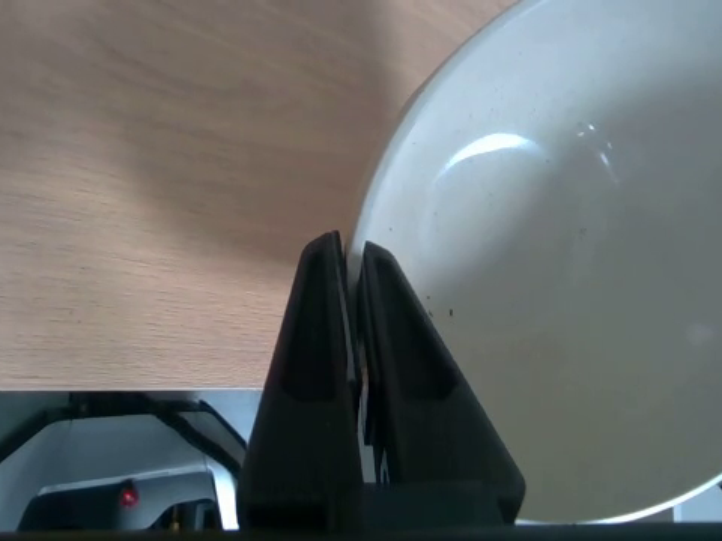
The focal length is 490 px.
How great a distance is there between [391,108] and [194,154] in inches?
3.50

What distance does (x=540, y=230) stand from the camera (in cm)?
17.0

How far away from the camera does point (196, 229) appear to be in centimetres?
15.8

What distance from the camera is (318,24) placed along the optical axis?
0.570 feet

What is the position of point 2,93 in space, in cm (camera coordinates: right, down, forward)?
(-9.2, -4.5, 11.6)

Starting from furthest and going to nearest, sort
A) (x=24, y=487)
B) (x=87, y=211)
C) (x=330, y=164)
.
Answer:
1. (x=24, y=487)
2. (x=330, y=164)
3. (x=87, y=211)

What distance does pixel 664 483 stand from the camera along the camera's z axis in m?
0.148

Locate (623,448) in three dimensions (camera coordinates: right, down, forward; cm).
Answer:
(7.9, 5.4, 15.5)

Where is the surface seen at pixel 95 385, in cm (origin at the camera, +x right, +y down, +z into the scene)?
(-8.3, 3.6, 14.5)

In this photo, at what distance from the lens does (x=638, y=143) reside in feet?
0.536

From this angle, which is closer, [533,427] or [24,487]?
[533,427]

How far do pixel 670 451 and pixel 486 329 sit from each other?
6.2 centimetres

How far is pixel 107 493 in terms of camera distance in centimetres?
67.9

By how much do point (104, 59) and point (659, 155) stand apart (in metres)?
0.170

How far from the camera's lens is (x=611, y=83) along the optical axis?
0.150 metres

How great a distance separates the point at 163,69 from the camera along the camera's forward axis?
0.466 ft

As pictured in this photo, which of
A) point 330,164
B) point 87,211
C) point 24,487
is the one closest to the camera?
point 87,211

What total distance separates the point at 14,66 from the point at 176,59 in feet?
0.145

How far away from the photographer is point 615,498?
146mm

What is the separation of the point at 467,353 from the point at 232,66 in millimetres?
121

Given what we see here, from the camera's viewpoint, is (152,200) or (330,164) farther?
(330,164)

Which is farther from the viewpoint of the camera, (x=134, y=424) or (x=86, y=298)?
(x=134, y=424)

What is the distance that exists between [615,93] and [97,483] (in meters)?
0.789
